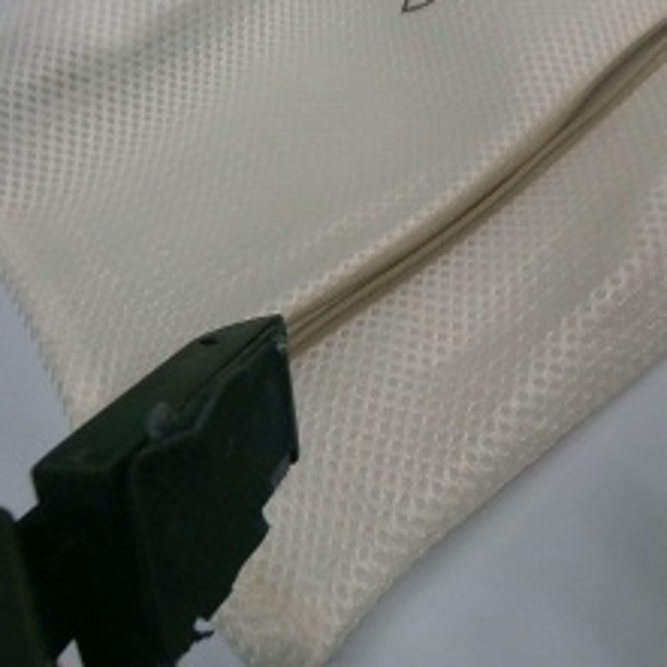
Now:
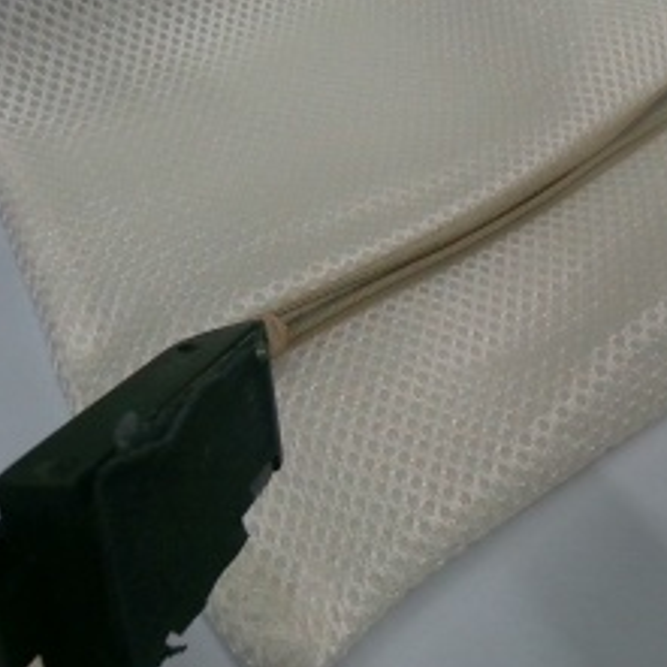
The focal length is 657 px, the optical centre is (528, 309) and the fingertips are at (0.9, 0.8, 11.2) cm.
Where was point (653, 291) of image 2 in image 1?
[601, 270]
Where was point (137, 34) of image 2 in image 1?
[112, 108]
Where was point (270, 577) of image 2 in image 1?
[268, 584]
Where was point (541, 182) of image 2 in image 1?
[492, 183]
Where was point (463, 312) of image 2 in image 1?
[427, 317]
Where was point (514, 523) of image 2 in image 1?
[489, 507]
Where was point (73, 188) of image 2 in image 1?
[69, 258]
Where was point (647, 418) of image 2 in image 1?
[607, 391]
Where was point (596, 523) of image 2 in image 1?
[573, 498]
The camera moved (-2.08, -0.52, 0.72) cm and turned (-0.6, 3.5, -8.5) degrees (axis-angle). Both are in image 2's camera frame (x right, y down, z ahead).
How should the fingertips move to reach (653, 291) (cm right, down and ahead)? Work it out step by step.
Same point in image 1: (601, 270)
Lens distortion: small
With the camera's turn undone = (601, 270) rotated by (0.6, -3.5, 8.5) degrees = (566, 272)
Shift in x = 566 - 653 = -87 px
Pixels from centre = 566 - 528 = 38 px
Depth = (focal length * move right - pixels from centre * move ahead) / shift = (657 * (-2.08) - 38 * 0.72) / (-87) = (-1366.56 - 27.36) / (-87) = -1393.92 / (-87) = 16.0 cm
Right of the camera = (x - centre x) * depth / focal length = (653 - 528) * 16.0 / 657 = 3.0 cm
Down from the camera = (y - centre y) * depth / focal length = (291 - 309) * 16.0 / 657 = -0.4 cm
Offset = (right, down, depth) - fingertips = (3.0, -0.4, 16.0) - (0.9, 0.8, 11.2) = (2.1, -1.2, 4.8) cm
Between the fingers? no
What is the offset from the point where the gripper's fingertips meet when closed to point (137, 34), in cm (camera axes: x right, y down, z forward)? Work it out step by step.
Same point in image 1: (112, 108)
Lens distortion: small
With the camera's turn undone = (112, 108) rotated by (0.6, -3.5, 8.5) degrees = (89, 27)
Shift in x = 89 - 137 = -48 px
Pixels from centre = 89 - 528 = -439 px
Depth = (focal length * move right - pixels from centre * move ahead) / shift = (657 * (-2.08) - (-439) * 0.72) / (-48) = (-1366.56 - (-316.08)) / (-48) = -1050.48 / (-48) = 21.9 cm
Right of the camera ≈ -13.2 cm
Down from the camera ≈ -9.3 cm
Offset = (right, down, depth) - fingertips = (-13.2, -9.3, 21.9) - (0.9, 0.8, 11.2) = (-14.1, -10.1, 10.7) cm
Between the fingers? no
